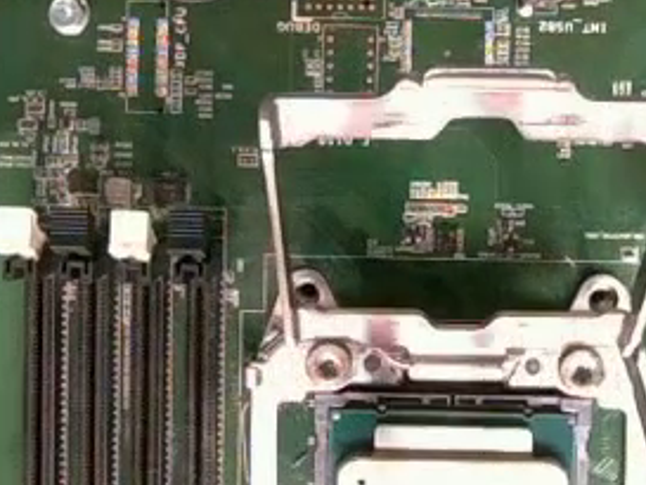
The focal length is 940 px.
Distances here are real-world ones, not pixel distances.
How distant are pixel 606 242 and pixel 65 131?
0.345 feet

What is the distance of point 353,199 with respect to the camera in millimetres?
178

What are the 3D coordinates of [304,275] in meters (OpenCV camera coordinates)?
(-0.003, 0.006, 0.179)

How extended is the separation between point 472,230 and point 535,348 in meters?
0.025

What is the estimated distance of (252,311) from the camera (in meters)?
0.181

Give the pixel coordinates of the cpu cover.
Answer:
[479, 119]

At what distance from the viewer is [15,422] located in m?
0.187

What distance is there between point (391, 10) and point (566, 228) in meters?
0.053

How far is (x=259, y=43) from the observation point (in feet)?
0.578

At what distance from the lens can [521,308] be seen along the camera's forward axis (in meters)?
0.173

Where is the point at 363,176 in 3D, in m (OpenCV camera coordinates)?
(0.008, -0.013, 0.177)

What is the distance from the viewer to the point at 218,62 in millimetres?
177

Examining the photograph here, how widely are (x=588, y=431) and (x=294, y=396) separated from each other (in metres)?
0.055

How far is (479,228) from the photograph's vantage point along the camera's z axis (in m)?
0.177

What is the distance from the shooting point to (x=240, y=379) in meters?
0.182
